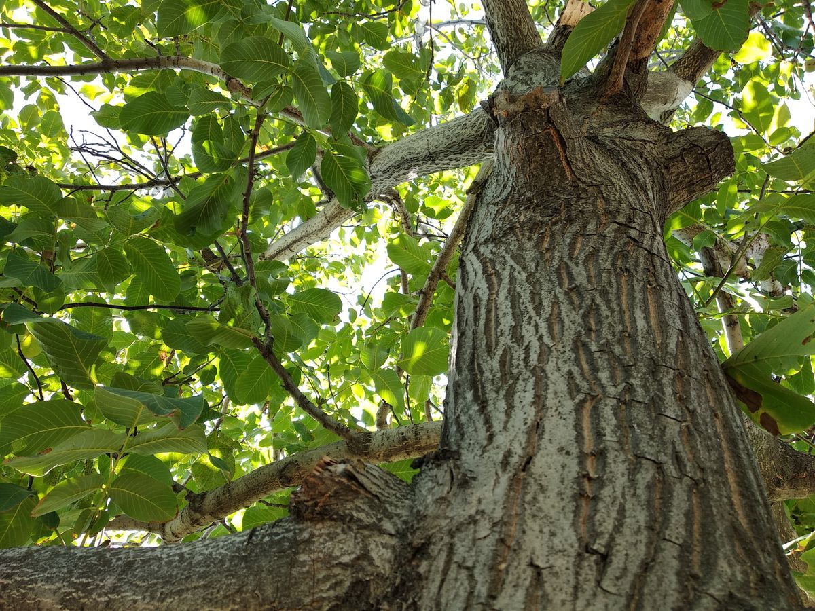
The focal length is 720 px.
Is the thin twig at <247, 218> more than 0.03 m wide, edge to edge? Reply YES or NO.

NO.

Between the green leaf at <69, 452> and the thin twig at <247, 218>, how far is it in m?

0.60

